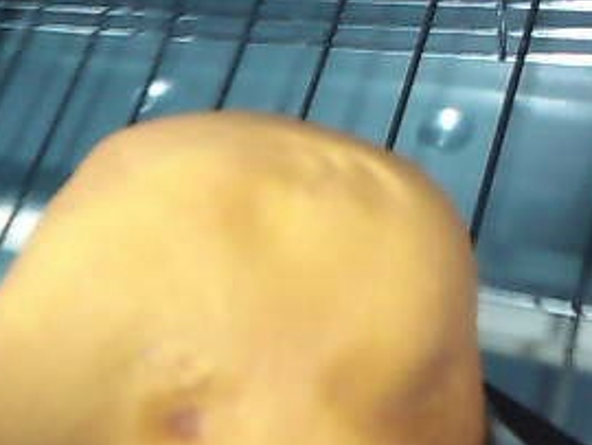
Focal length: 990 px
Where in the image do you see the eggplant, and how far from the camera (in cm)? Not visible
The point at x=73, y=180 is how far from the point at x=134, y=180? 1.2 centimetres
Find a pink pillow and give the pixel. Not in the image
